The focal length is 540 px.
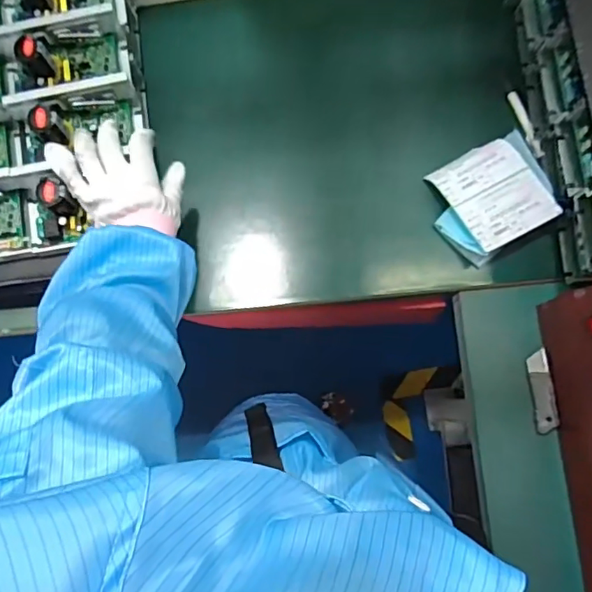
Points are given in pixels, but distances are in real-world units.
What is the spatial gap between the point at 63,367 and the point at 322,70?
1.645 feet

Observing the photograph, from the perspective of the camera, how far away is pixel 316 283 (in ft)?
2.180

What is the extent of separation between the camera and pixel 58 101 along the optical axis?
0.539 m

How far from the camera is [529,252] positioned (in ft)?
2.113

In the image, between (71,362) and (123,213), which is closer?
(71,362)

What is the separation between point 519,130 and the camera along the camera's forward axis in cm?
66.7

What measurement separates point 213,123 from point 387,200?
8.80 inches

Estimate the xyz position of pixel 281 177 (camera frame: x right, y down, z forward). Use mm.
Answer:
(-22, -138, 662)

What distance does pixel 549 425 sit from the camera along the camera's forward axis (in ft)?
1.929

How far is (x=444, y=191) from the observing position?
626 millimetres

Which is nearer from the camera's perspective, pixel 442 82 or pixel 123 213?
pixel 123 213

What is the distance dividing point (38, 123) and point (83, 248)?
6.70 inches

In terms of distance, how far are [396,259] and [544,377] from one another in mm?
199

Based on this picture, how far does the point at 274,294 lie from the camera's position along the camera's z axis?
660 millimetres

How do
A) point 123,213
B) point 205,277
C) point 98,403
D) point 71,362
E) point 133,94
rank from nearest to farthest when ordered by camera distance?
1. point 98,403
2. point 71,362
3. point 123,213
4. point 133,94
5. point 205,277

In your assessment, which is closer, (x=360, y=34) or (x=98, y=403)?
(x=98, y=403)

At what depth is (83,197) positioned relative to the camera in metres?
0.497

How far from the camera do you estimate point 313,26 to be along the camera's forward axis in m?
0.694

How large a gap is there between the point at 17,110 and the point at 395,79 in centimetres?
42.2

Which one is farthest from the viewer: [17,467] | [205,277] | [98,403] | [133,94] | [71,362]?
[205,277]

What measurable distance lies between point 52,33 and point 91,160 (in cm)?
16.5

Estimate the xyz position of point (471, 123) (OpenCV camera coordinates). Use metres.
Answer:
(0.190, -0.188, 0.655)

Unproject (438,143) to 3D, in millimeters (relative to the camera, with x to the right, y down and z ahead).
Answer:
(154, -166, 649)
